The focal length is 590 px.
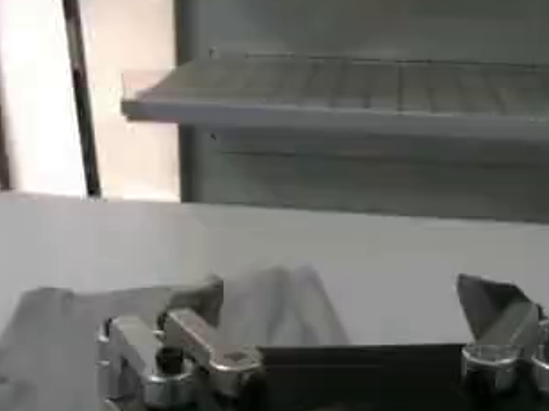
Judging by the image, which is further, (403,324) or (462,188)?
(462,188)

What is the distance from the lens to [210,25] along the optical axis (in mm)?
1328

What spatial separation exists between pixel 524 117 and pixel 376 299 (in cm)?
69.4

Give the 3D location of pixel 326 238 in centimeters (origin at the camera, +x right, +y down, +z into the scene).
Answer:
(3.8, 2.3, 42.1)

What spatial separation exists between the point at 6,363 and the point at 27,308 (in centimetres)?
4.9

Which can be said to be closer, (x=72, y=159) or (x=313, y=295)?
(x=313, y=295)

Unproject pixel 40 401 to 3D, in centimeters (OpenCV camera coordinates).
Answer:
(-10.5, 8.8, 28.4)

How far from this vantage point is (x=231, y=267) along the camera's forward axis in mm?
388

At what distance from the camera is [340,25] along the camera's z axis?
4.169ft

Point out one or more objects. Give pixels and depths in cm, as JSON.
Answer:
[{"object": "grey cloth", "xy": [72, 340], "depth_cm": 32.6}]

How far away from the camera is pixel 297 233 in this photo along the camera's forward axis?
0.428 meters

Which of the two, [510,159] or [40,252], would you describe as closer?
[40,252]

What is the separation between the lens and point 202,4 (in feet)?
4.304

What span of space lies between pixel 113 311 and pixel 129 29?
4.561 ft

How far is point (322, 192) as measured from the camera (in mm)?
1412

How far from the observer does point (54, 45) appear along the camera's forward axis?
5.535 feet

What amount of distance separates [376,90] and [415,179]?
34.6 centimetres

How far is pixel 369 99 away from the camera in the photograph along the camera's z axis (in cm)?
101.0
